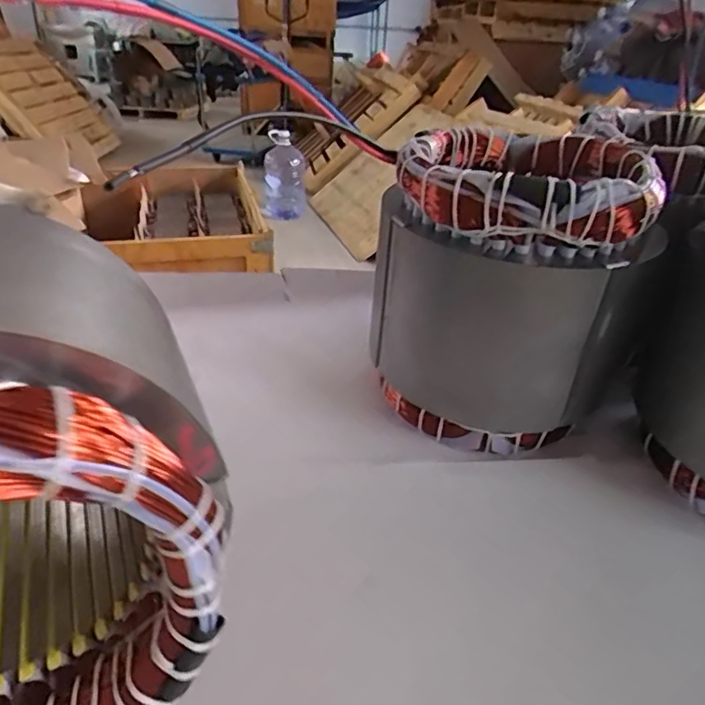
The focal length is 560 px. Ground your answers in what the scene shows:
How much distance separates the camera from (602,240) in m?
0.266

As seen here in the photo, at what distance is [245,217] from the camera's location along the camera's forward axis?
211.5cm

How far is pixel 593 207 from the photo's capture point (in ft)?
0.838

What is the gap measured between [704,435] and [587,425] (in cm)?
6.4

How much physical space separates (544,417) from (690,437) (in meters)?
0.094

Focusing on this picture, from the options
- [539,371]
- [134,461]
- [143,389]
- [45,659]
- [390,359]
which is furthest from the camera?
[390,359]

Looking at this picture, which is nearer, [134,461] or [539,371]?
[134,461]

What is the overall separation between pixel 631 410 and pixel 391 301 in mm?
157

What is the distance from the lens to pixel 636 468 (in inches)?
13.08

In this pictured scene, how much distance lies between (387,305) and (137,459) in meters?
0.214

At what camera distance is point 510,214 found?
0.263m

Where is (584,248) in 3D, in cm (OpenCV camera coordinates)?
(11.2, -5.0, 27.0)

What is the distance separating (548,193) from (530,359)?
83mm

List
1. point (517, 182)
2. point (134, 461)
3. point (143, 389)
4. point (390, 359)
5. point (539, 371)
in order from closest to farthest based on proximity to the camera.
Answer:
point (134, 461)
point (143, 389)
point (517, 182)
point (539, 371)
point (390, 359)

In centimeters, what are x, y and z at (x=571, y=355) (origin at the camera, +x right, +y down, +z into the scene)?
(11.0, 0.1, 28.0)

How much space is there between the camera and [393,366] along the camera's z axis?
0.339 meters

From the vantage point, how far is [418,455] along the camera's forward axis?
1.119 feet

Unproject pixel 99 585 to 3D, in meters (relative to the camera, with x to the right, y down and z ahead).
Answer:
(-0.090, 0.083, 0.199)

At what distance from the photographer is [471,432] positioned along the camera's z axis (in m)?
0.338

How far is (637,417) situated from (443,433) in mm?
114

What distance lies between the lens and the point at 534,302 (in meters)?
0.269

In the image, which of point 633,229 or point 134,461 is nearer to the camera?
point 134,461
